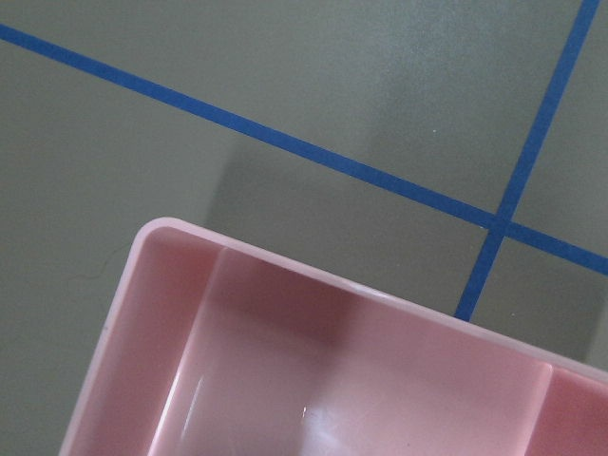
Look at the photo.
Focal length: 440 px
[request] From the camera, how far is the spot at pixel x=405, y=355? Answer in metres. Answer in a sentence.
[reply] Its depth is about 0.275 m.
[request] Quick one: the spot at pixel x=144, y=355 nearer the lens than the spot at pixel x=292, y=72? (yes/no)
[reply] yes
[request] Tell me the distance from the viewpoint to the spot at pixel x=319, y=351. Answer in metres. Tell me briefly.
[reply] Estimated at 0.280 m.
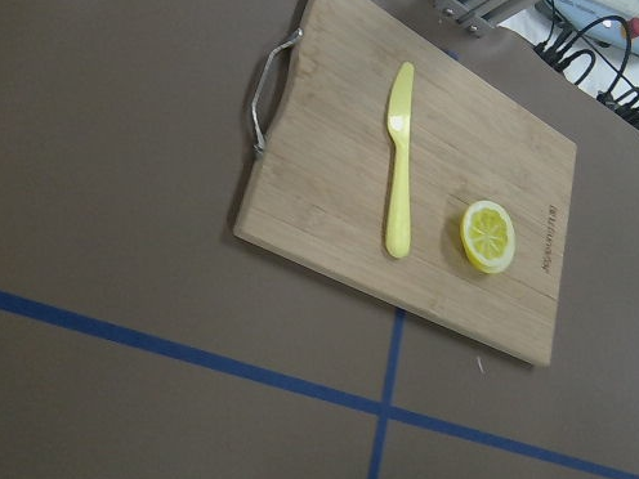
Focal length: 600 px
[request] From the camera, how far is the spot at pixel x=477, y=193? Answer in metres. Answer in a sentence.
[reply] Its depth is about 0.548 m.
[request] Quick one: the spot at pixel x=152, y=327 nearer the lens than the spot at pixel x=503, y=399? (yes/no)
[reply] yes
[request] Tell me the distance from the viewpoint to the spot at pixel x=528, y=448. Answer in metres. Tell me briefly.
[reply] Estimated at 0.554 m.
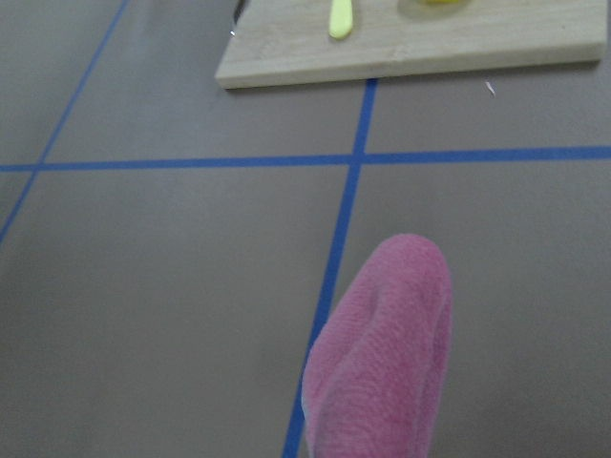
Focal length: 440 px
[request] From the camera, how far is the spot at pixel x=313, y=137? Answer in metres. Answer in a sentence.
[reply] Its depth is about 0.373 m.
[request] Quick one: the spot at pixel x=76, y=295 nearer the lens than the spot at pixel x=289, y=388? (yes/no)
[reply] no
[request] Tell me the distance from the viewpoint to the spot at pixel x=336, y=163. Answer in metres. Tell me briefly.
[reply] Estimated at 0.353 m.
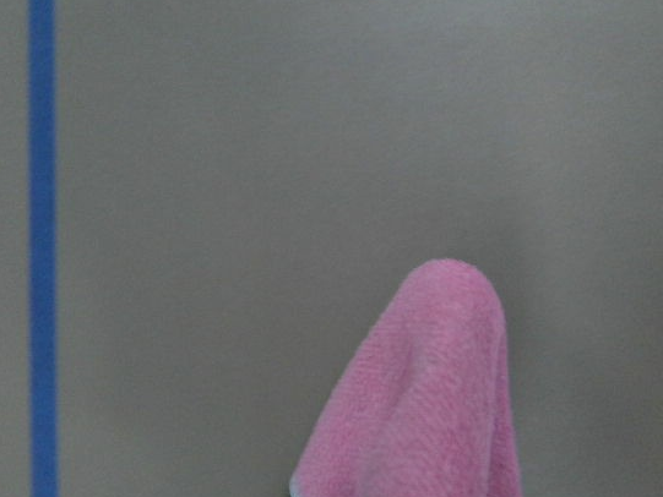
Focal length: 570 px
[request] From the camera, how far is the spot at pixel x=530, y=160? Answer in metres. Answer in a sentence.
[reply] Its depth is about 0.205 m.
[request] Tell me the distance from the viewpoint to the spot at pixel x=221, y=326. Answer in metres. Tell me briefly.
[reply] Estimated at 0.209 m.
